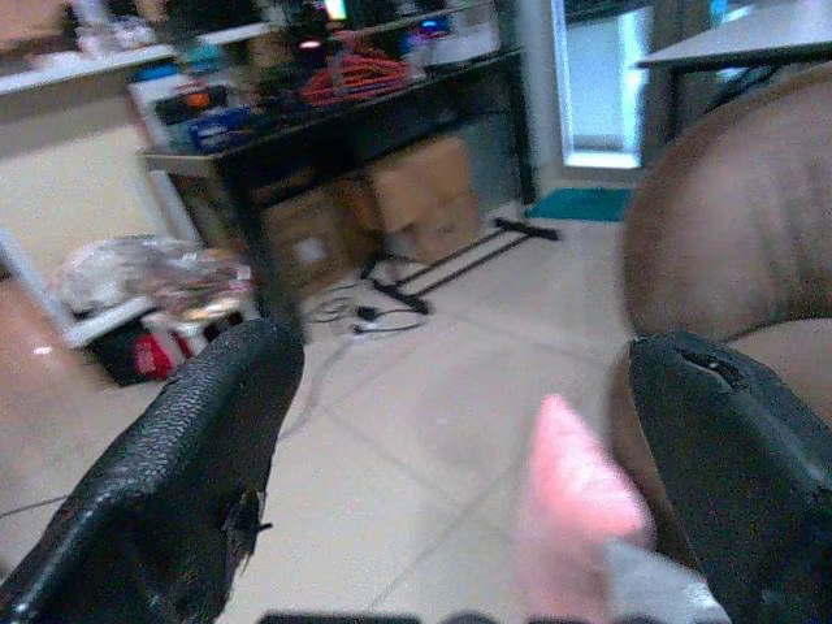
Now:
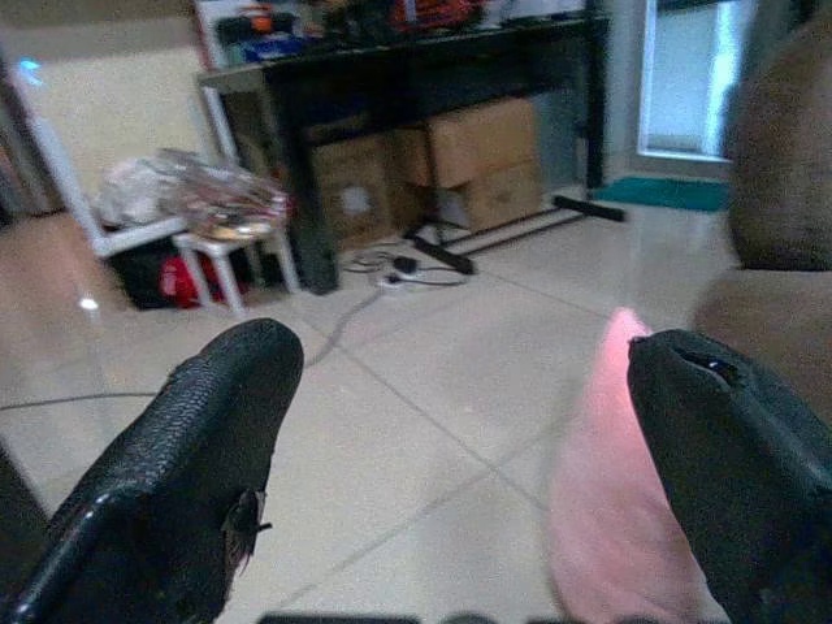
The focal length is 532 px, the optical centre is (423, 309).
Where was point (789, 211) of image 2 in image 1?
[669, 306]
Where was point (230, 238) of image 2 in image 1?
[202, 318]
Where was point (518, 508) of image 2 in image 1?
[494, 547]
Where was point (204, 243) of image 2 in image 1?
[176, 324]
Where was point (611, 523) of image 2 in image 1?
[562, 576]
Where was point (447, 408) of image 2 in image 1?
[424, 458]
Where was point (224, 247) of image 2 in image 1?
[197, 327]
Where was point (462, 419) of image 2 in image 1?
[438, 467]
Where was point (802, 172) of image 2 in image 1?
[674, 278]
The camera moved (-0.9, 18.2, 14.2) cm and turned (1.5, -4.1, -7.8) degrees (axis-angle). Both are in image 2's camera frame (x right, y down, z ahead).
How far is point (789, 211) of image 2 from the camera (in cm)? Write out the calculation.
In image 1: (669, 306)
Lens distortion: small
Without the rotation = (669, 306) rotated by (-1.5, 4.1, 7.8) degrees = (714, 357)
Parallax in y = 357 - 211 = 146 px
Pixels from centre = 357 - 309 = 48 px
Depth = (focal length · move down - pixels from centre · move ahead) / parallax = (532 · 18.2 - 48 · 14.2) / 146 = (9682.4 - 681.6) / 146 = 9000.8 / 146 = 61.6 cm
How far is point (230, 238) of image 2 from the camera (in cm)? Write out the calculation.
In image 1: (202, 318)
Lens distortion: small
Without the rotation = (202, 318) rotated by (-1.5, 4.1, 7.8) degrees = (245, 305)
Parallax in y = 305 - 238 = 67 px
Pixels from centre = 305 - 309 = -4 px
Depth = (focal length · move down - pixels from centre · move ahead) / parallax = (532 · 18.2 - (-4) · 14.2) / 67 = (9682.4 - (-56.8)) / 67 = 9739.2 / 67 = 145.4 cm
